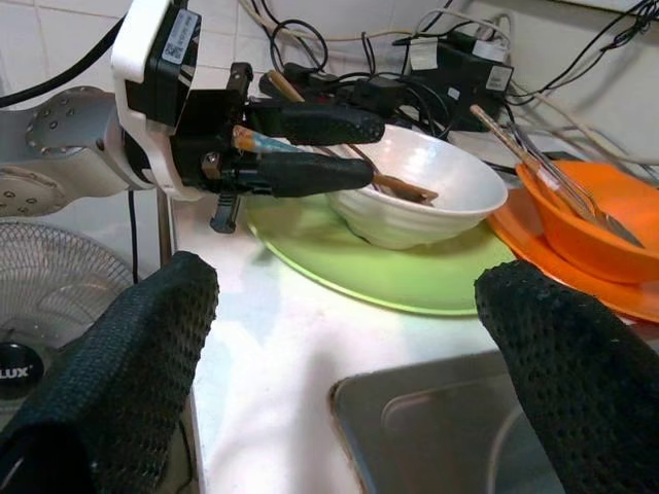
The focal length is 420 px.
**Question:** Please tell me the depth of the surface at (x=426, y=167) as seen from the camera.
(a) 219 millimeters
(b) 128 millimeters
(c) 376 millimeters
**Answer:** (c)

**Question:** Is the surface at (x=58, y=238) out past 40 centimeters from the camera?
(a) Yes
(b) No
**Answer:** (a)

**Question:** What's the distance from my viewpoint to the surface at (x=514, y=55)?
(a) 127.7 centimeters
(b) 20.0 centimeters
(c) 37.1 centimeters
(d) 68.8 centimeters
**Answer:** (d)

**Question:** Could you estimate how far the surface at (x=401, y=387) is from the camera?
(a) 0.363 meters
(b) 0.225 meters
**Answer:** (b)

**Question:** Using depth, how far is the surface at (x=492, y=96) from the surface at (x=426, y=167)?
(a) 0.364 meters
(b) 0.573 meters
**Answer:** (a)

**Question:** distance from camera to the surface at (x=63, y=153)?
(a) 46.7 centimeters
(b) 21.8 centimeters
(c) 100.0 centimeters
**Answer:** (b)

